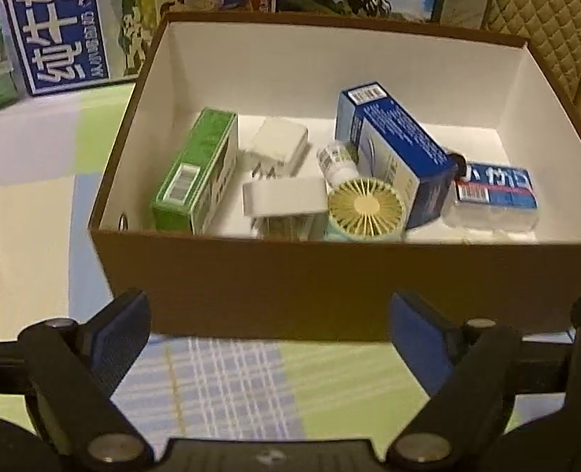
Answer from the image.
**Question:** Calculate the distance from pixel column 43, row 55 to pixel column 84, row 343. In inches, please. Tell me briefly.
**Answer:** Estimated: 19 inches.

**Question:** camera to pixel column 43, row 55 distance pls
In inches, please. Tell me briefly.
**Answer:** Roughly 19 inches.

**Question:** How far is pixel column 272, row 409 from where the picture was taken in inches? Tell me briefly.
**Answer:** About 13 inches from the camera.

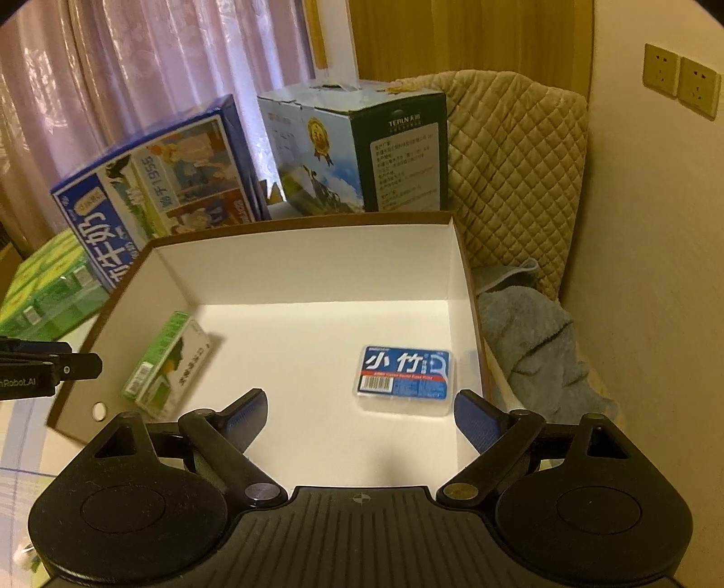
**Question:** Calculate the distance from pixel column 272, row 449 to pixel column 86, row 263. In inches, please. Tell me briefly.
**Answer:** Estimated: 16 inches.

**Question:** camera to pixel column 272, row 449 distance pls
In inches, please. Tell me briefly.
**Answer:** Roughly 11 inches.

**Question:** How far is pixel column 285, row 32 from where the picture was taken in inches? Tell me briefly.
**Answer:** About 35 inches from the camera.

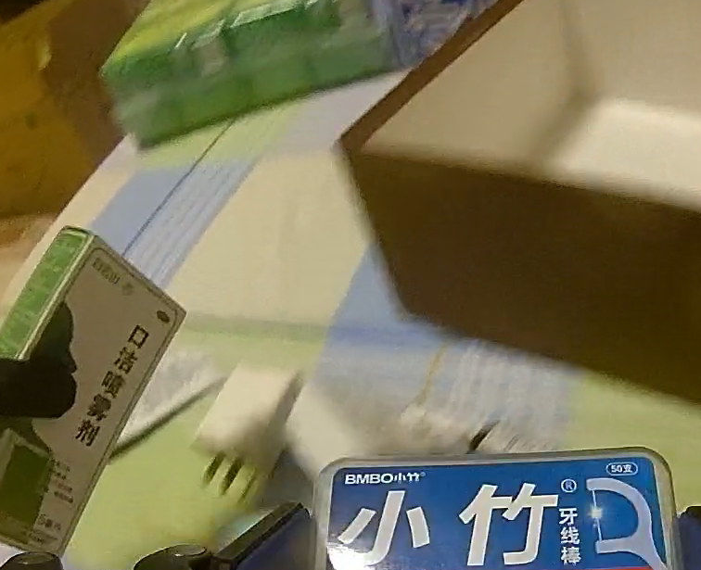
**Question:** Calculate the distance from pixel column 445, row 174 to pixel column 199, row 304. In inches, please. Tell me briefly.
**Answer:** Estimated: 9 inches.

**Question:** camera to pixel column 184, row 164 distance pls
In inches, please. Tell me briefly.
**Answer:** Roughly 24 inches.

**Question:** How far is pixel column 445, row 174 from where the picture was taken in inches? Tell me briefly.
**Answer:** About 11 inches from the camera.

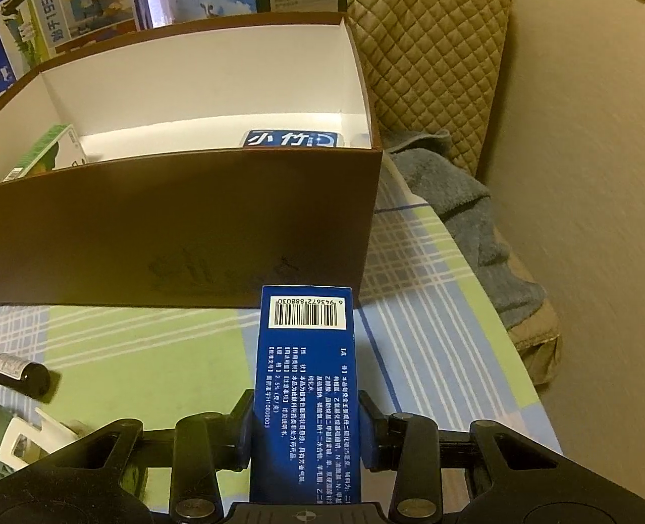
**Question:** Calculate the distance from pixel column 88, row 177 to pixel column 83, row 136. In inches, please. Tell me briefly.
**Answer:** Estimated: 13 inches.

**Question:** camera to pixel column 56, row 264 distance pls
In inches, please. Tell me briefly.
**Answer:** Roughly 8 inches.

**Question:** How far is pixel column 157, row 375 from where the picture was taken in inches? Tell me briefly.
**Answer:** About 8 inches from the camera.

